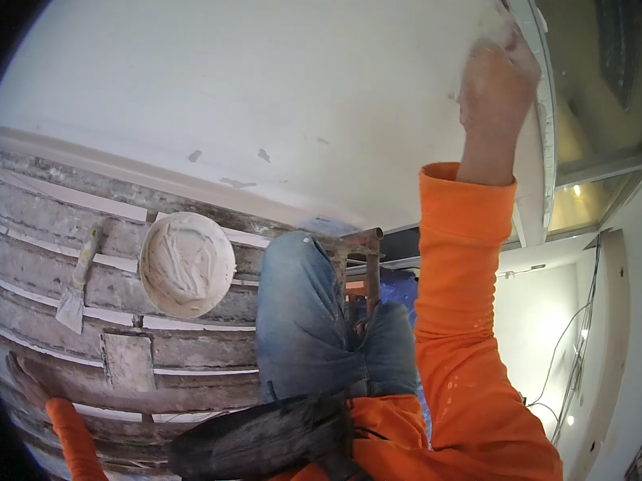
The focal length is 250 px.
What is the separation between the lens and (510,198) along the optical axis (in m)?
0.157

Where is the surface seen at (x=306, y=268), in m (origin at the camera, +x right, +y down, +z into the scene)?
(-0.025, 0.049, 0.424)

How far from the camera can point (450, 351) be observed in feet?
0.720

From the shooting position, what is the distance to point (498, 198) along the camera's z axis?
0.529 feet

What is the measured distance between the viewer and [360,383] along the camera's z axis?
412mm

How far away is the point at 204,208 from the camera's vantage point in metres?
0.453

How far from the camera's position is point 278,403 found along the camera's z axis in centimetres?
35.1

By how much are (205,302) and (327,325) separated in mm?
227

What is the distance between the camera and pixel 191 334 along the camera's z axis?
1.355 feet

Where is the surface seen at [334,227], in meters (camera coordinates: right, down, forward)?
(0.049, -0.050, 0.918)

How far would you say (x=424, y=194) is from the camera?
0.212 metres

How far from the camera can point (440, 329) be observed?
0.237m

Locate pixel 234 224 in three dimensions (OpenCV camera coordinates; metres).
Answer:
(-0.182, -0.034, 0.498)
